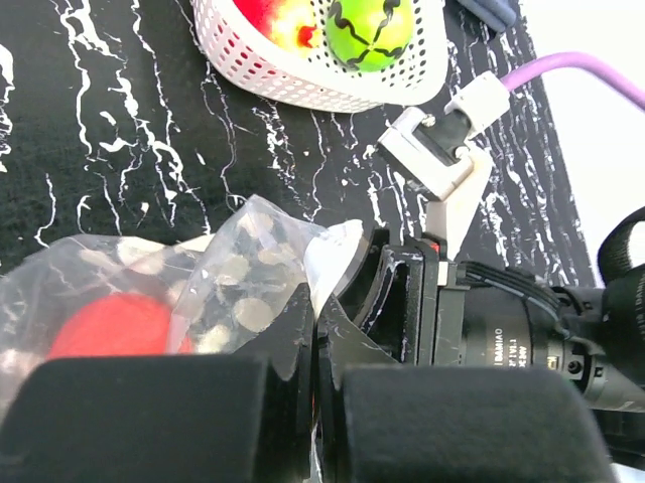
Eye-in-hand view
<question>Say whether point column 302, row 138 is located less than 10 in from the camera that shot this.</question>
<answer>No</answer>
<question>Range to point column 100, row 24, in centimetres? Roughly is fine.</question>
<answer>28 cm</answer>
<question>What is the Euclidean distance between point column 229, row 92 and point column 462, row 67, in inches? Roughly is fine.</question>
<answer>14 in</answer>
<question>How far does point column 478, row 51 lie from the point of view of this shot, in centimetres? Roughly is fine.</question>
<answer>58 cm</answer>
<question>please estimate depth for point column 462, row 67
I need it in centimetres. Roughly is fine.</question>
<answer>54 cm</answer>
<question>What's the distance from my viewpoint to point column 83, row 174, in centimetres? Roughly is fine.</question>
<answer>26 cm</answer>
